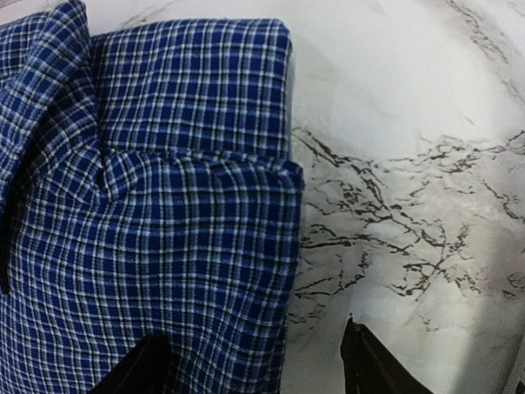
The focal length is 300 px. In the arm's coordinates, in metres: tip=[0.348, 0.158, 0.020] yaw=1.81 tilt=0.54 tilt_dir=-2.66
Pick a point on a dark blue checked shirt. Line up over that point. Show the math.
Dark blue checked shirt: at (139, 183)
Where the gripper would land: (248, 350)
Gap right in the picture ~ -0.035 m
Gap up in the picture ~ 0.058 m
Picture right, in the arm's axes = (cos(yaw), sin(yaw)) = (cos(1.81), sin(1.81)) = (-0.237, 0.972)
Picture up, in the arm's axes = (-sin(yaw), cos(yaw)) = (-0.972, -0.237)
Move = gap right * picture right + gap up * picture up = -0.035 * (-0.237, 0.972) + 0.058 * (-0.972, -0.237) = (-0.048, -0.048) m
Target = tip + move = (0.348, 0.158) + (-0.048, -0.048) = (0.300, 0.110) m
Distance to move = sqrt((-0.048)**2 + (-0.048)**2) = 0.068 m
Already lined up (within 0.02 m)? 0.068 >= 0.02, so no
